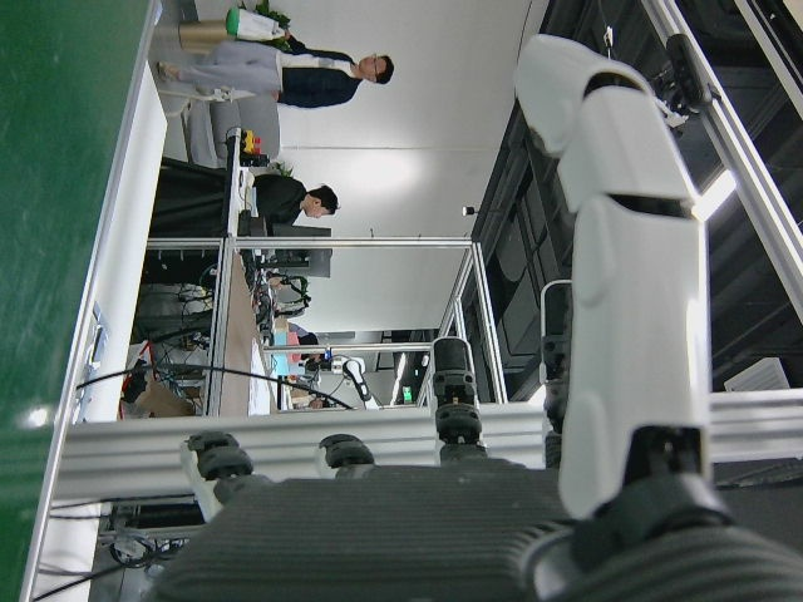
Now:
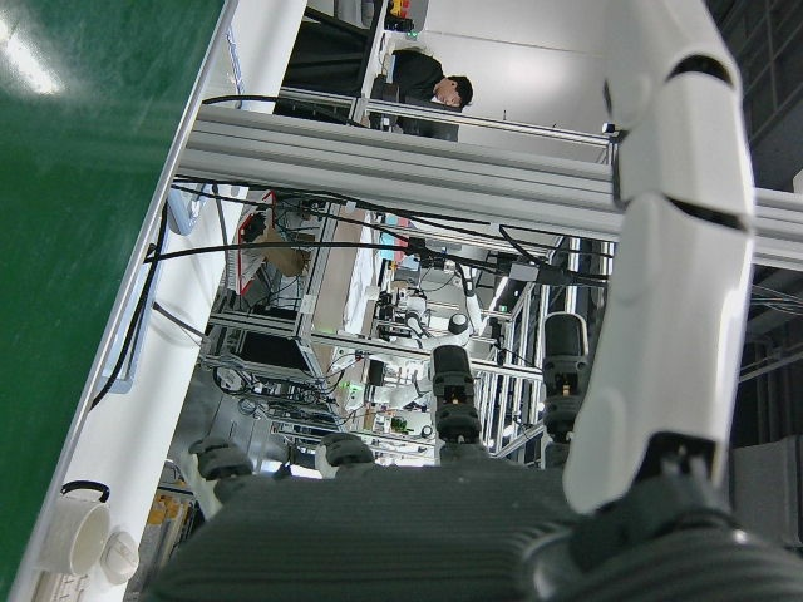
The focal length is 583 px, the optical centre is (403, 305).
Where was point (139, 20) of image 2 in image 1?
out of view
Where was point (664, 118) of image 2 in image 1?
moved
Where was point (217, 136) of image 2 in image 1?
[74, 459]
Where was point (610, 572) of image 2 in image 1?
on the gripper
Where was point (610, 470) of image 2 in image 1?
on the gripper
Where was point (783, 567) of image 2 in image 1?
on the gripper
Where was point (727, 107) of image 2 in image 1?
moved
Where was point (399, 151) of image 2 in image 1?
[273, 435]
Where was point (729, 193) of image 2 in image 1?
moved
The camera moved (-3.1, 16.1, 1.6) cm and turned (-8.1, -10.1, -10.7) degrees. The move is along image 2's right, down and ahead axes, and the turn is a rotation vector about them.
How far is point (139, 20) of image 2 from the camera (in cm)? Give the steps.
Match in image 1: out of view, so can't triangulate
Estimated depth ≈ 27.4 cm
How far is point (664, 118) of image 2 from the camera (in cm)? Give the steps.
Match in image 1: it moved, so can't triangulate
Estimated depth ≈ 8.9 cm
